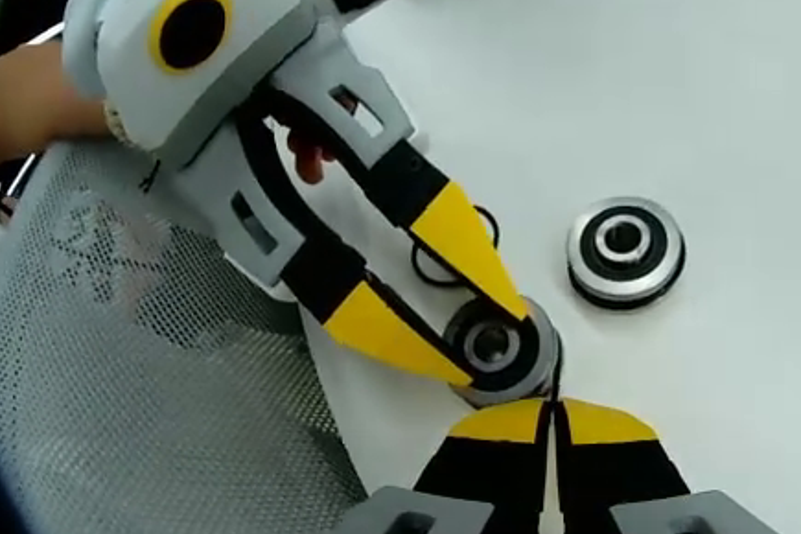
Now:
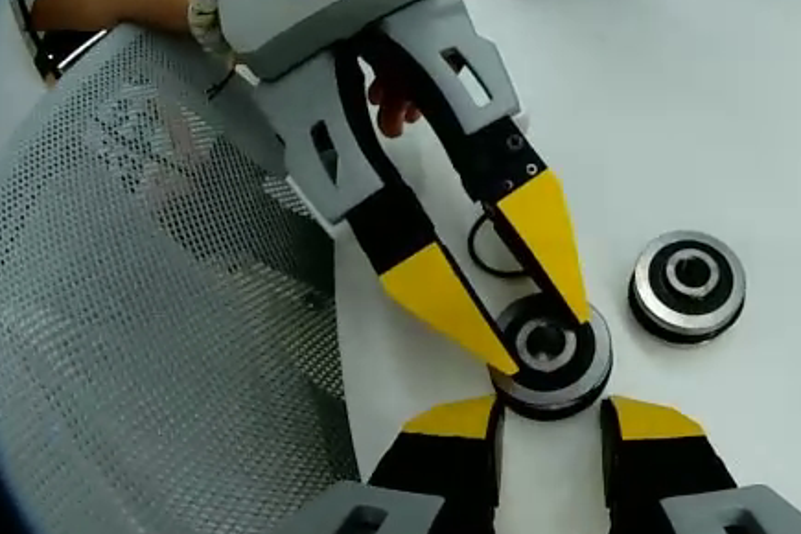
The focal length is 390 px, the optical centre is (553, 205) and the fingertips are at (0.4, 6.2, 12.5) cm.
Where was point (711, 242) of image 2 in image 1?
[638, 202]
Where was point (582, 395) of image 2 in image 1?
[537, 385]
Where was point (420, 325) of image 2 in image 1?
[373, 360]
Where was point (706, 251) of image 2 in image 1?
[633, 213]
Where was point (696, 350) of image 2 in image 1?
[644, 313]
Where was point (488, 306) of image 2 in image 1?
[433, 323]
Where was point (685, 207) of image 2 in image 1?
[610, 173]
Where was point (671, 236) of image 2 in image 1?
[596, 207]
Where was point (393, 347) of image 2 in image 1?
[366, 381]
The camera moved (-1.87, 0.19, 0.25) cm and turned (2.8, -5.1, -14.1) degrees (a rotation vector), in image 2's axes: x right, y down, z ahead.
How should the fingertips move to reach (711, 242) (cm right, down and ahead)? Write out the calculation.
Same point in image 1: (638, 202)
Lens distortion: too large to triangulate
Estimated depth ≈ 14.2 cm
Right of the camera ≈ 6.1 cm
Down from the camera ≈ 1.4 cm
Offset = (right, down, depth) - fingertips = (6.1, 1.4, 14.2) - (0.4, 6.2, 12.5) = (5.7, -4.8, 1.7) cm
If I closed now, would that point be between the fingertips? no
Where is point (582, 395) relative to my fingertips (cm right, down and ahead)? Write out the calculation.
Same point in image 1: (537, 385)
Lens distortion: too large to triangulate
Estimated depth ≈ 11.2 cm
Right of the camera ≈ 0.9 cm
Down from the camera ≈ 6.0 cm
Offset = (right, down, depth) - fingertips = (0.9, 6.0, 11.2) - (0.4, 6.2, 12.5) = (0.5, -0.2, -1.3) cm
If I closed now, would that point be between the fingertips? yes
